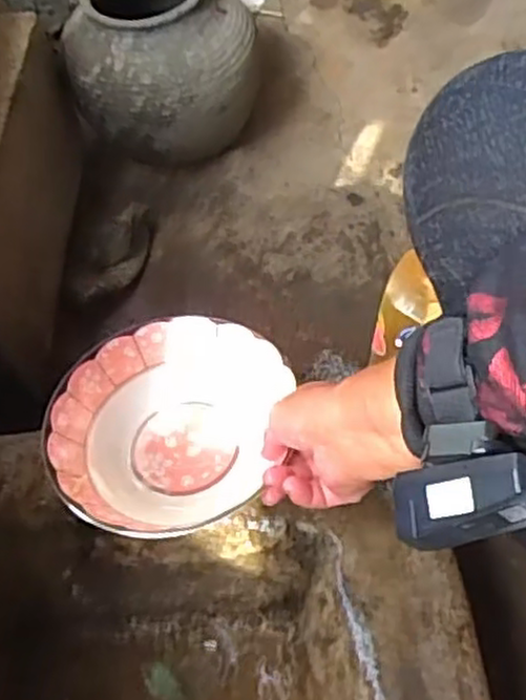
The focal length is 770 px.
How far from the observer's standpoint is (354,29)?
1.132 meters

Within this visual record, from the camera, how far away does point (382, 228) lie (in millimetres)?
896

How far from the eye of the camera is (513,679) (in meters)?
0.599

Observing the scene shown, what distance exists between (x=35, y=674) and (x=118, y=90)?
1.931 ft

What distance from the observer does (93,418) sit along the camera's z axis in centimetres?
55.9

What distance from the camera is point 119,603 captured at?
0.616 m

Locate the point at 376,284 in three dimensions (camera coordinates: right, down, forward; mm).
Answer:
(129, -74, 849)

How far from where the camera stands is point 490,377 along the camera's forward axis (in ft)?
1.026

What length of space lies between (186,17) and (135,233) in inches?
9.49

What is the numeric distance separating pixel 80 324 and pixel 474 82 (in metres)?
0.543

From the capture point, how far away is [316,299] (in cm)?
83.2

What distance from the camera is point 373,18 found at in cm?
113.8

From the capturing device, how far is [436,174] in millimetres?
366

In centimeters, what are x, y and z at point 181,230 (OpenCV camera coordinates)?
(-9.2, -14.1, 90.2)

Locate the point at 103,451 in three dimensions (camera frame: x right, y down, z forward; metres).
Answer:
(-0.110, 0.071, 0.550)

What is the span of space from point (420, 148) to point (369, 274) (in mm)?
483

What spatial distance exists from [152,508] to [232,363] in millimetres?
118

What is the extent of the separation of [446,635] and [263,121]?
0.733 m
